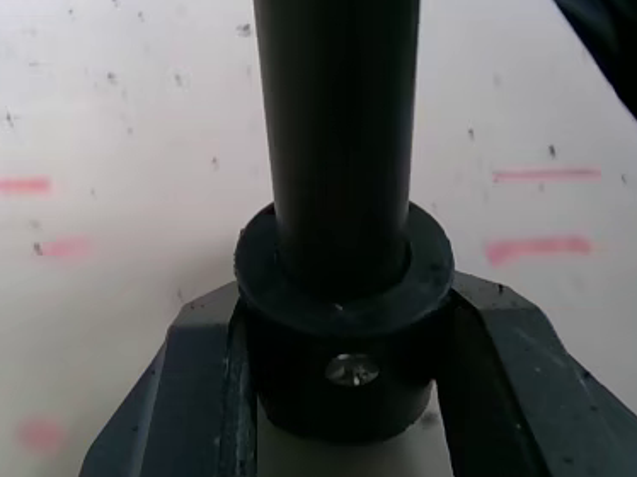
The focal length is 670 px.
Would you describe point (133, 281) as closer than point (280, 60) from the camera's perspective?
No

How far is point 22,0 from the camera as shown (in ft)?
0.56

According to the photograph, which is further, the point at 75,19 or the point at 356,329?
the point at 75,19

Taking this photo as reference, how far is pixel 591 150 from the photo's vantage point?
0.16m

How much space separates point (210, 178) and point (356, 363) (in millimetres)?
66

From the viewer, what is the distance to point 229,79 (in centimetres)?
15.8

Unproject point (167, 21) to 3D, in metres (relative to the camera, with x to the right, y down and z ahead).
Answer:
(-0.039, -0.056, 0.170)

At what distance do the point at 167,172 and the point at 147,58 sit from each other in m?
0.04

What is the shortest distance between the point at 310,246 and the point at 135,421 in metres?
0.03

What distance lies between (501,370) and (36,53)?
0.14 meters

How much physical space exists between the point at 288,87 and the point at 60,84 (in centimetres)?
10.2

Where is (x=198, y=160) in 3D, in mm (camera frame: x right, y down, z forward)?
(-25, -16, 138)

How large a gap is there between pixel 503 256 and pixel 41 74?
4.35 inches

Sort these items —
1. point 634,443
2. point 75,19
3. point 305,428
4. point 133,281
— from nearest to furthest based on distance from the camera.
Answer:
point 634,443 < point 305,428 < point 133,281 < point 75,19

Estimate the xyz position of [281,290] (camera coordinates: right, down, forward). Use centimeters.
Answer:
(-0.5, 0.6, 8.3)

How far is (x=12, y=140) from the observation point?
136 millimetres

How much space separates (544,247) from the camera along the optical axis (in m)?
0.13

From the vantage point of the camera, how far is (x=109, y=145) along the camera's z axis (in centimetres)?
13.9

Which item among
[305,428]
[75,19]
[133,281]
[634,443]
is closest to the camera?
[634,443]

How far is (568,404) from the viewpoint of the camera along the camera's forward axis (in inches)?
2.65

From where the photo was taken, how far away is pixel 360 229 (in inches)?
3.00

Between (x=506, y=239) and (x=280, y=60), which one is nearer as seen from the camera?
(x=280, y=60)

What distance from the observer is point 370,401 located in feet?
0.28
